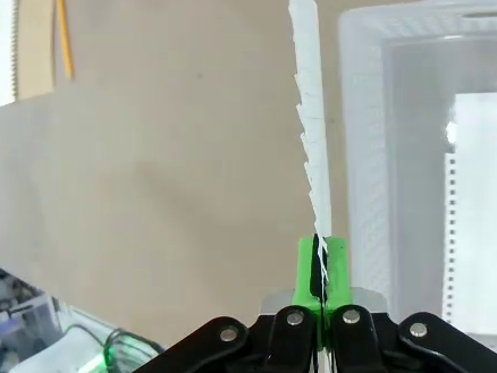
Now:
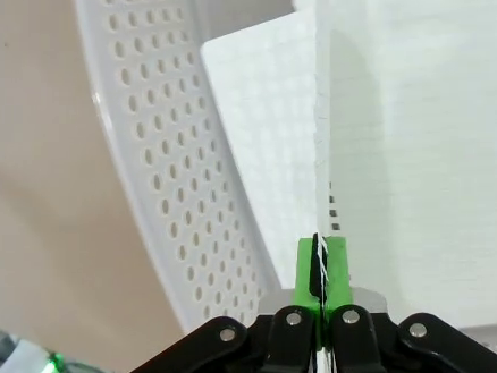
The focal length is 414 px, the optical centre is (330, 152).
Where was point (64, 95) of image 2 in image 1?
[255, 128]
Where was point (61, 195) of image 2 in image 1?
[224, 203]
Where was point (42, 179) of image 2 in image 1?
[208, 187]
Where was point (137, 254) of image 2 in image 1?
[284, 257]
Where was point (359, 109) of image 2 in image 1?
[480, 177]
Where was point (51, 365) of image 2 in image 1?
[101, 357]
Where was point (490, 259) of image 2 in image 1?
out of view
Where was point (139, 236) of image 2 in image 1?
[291, 243]
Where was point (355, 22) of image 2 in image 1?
[488, 124]
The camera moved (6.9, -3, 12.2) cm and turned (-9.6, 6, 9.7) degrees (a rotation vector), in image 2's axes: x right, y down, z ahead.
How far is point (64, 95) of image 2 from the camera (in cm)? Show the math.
In image 1: (255, 128)
Lens distortion: too large to triangulate
Estimated depth ≈ 24.8 cm
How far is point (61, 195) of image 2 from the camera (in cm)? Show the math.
In image 1: (224, 203)
Lens distortion: too large to triangulate
Estimated depth ≈ 28.2 cm
